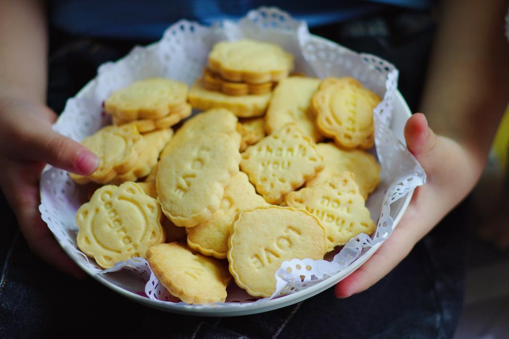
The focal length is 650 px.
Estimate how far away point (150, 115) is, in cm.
41.3
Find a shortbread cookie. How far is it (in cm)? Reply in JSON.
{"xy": [271, 245], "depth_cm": 34.4}
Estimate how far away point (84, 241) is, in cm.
36.2
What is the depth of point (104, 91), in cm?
44.3
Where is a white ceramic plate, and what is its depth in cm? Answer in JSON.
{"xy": [283, 300], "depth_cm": 32.5}
